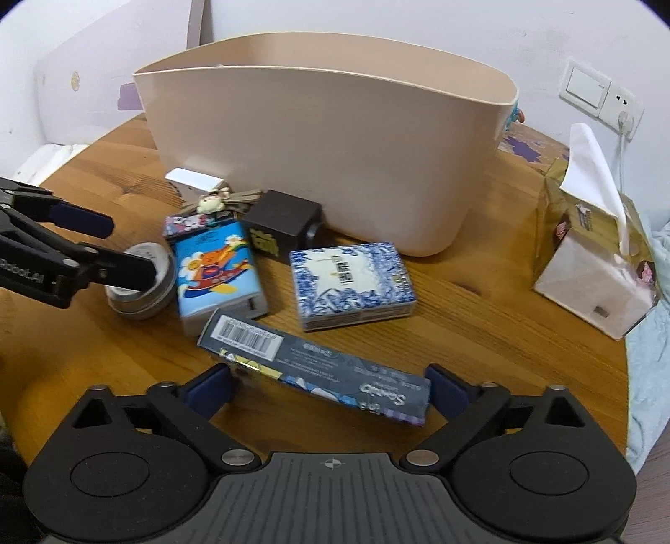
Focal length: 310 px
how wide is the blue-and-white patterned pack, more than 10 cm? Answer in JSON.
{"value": false}
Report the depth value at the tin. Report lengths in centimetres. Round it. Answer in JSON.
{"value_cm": 16}
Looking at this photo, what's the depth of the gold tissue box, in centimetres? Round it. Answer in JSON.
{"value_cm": 15}
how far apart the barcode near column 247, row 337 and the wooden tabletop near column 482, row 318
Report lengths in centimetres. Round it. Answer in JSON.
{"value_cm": 14}
